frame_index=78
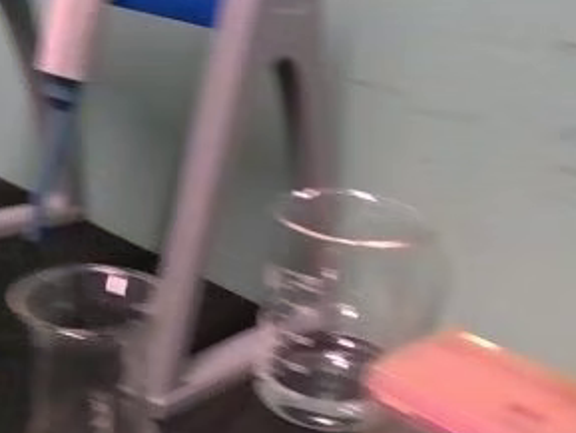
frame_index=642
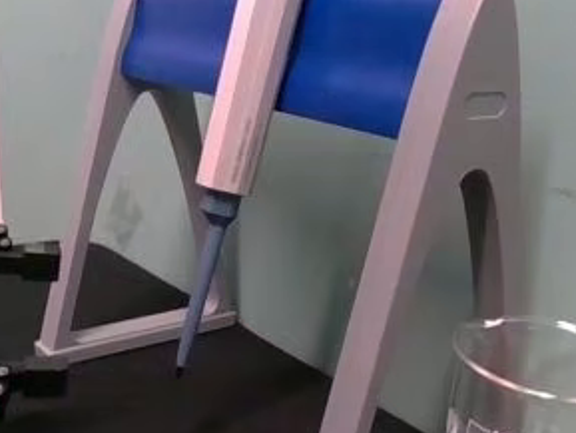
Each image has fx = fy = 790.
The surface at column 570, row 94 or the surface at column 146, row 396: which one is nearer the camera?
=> the surface at column 570, row 94
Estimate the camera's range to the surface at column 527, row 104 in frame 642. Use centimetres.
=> 42.6 cm
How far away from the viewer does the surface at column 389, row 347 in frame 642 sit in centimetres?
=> 34.5 cm
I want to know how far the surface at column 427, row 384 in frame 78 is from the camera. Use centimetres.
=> 40.1 cm
